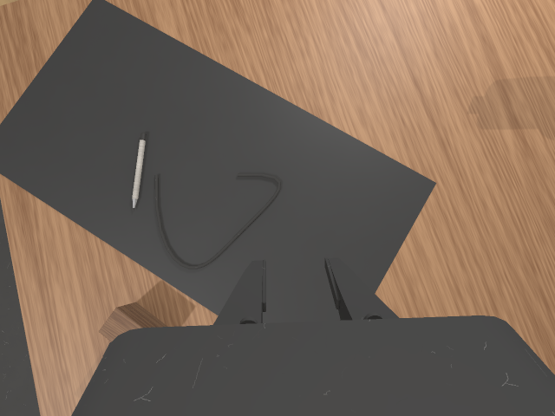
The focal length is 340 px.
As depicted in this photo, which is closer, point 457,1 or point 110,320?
point 110,320

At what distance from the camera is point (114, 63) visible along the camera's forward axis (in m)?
0.493

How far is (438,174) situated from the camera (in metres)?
0.450

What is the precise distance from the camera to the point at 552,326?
416 mm

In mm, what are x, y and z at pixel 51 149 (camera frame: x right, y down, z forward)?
(-317, -82, 477)

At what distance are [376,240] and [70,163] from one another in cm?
43.1

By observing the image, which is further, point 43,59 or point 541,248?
point 43,59

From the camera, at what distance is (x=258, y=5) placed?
49.9 cm

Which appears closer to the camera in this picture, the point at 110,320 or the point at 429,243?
the point at 110,320

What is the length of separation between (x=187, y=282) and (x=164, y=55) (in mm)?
324

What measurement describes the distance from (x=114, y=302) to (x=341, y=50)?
462 mm

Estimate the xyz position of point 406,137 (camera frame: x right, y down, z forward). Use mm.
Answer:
(174, -96, 460)

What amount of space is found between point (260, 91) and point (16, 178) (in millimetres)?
362

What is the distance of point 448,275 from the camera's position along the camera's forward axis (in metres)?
0.430

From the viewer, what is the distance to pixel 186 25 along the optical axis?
49.9 centimetres

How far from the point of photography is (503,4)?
483 mm

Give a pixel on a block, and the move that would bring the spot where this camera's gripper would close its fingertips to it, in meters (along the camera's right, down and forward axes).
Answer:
(128, 321), offset (-0.177, 0.105, 0.238)

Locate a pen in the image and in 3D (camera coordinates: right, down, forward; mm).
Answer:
[139,169], at (-187, -52, 460)

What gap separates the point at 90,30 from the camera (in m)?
0.503
